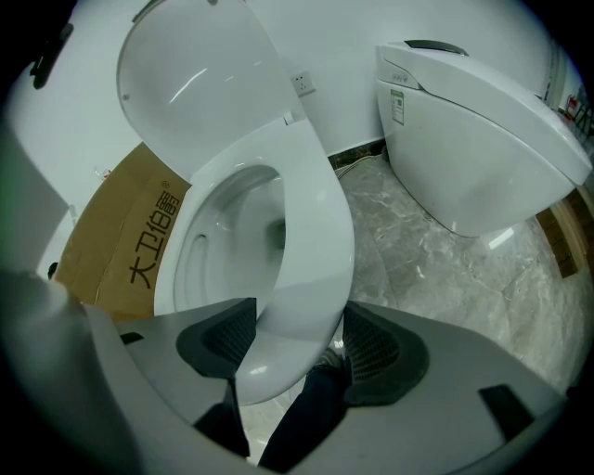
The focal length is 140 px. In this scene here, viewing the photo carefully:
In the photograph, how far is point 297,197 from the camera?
0.151m

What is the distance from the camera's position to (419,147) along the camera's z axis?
301mm

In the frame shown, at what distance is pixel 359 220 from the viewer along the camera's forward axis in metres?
0.550

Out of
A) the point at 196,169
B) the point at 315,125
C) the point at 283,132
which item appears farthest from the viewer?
the point at 315,125

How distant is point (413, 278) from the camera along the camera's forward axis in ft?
1.240

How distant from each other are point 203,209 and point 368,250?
53.0cm

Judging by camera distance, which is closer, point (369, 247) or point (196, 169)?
point (196, 169)

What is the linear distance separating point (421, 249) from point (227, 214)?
0.640 metres

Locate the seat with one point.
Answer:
[321,231]

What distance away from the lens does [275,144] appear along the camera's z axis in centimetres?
21.5

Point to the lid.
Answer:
[195,84]

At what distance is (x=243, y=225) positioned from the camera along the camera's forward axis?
38.9 centimetres

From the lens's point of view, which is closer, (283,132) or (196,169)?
(283,132)

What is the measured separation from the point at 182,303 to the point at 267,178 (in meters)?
0.324

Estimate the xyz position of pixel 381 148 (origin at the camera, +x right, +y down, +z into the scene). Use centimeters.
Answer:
(44.5, -45.3, 62.4)

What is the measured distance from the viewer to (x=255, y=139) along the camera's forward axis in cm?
24.3

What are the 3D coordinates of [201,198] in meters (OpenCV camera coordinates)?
(-0.215, -0.076, 0.271)

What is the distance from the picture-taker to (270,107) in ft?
0.717

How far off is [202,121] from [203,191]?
157mm
